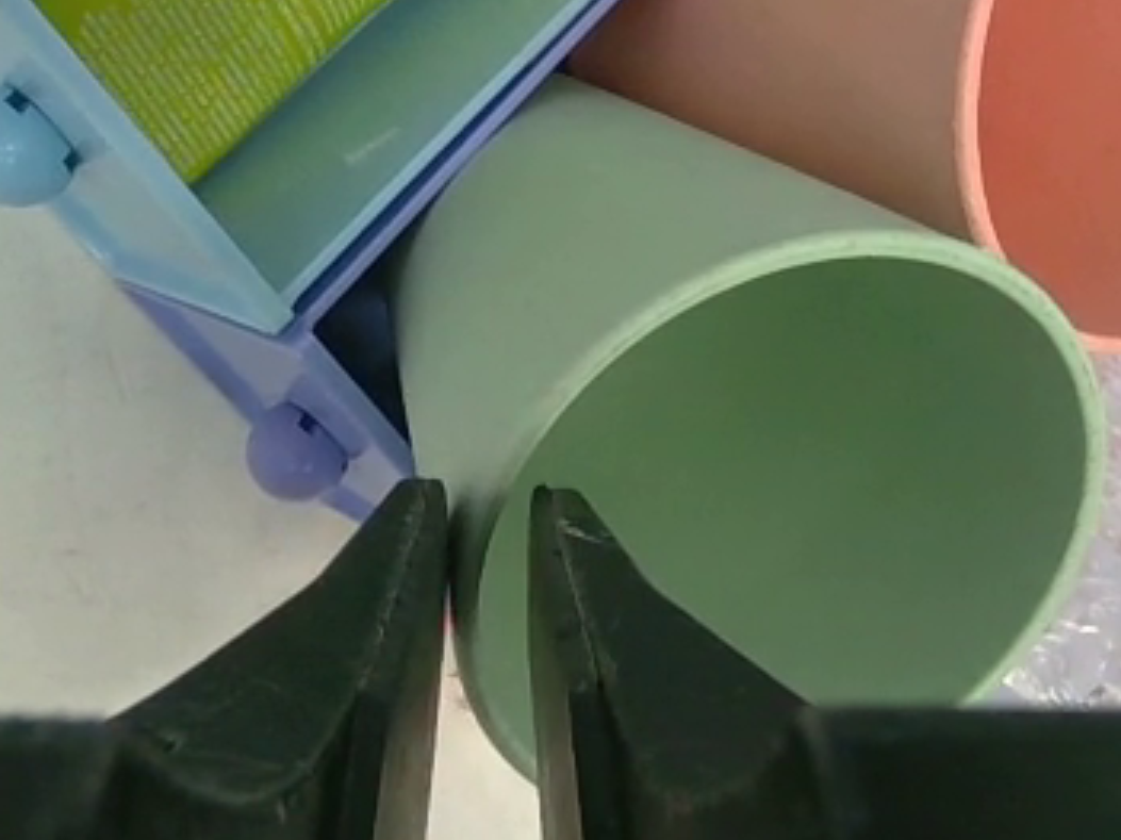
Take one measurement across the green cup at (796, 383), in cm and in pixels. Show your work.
Actual span ~ 8.3 cm
Opposite edges: (416, 452), (1070, 335)
Span in pixels = sqrt((1070 - 416)**2 + (452 - 335)**2) = 664 px
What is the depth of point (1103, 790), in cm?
3.2
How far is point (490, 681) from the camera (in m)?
0.151
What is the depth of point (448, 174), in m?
0.205
